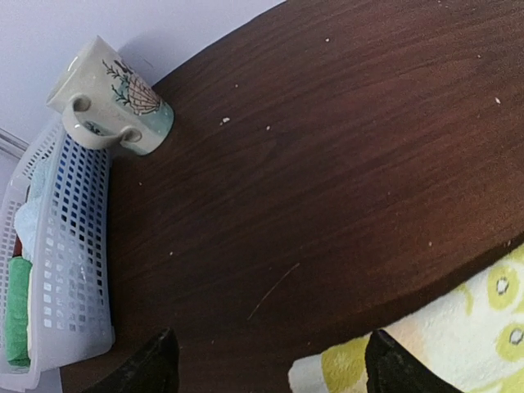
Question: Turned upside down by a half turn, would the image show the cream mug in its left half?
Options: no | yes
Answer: no

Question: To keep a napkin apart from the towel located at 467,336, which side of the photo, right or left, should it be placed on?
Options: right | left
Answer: left

